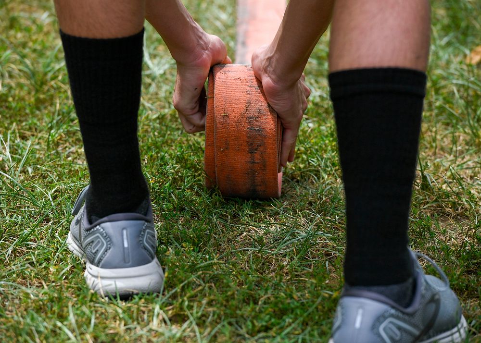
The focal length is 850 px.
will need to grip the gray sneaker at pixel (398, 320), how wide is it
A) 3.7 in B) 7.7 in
A) 3.7 in

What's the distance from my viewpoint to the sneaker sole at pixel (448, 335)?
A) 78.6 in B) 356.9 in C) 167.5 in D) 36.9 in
D) 36.9 in

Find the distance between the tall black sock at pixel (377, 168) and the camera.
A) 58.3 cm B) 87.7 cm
B) 87.7 cm

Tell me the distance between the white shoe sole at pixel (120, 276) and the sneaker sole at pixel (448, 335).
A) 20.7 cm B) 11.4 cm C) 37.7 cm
C) 37.7 cm

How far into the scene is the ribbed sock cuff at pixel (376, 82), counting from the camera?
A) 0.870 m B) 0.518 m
A) 0.870 m

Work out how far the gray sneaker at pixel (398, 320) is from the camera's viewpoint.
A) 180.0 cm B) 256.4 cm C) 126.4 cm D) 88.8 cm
D) 88.8 cm

